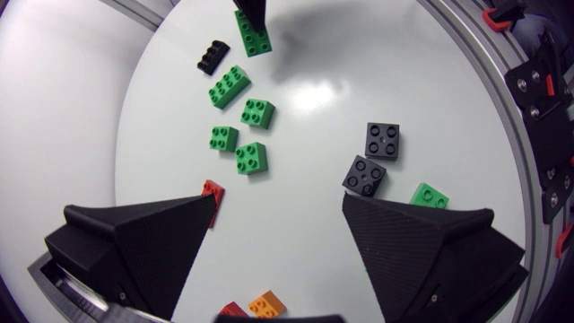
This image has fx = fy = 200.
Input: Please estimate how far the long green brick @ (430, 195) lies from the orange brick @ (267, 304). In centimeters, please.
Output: 20.4
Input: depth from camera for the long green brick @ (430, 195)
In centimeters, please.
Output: 13.3
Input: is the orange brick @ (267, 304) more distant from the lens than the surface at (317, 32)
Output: No
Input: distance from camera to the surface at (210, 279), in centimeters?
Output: 24.8
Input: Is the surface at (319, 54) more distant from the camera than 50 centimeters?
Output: No
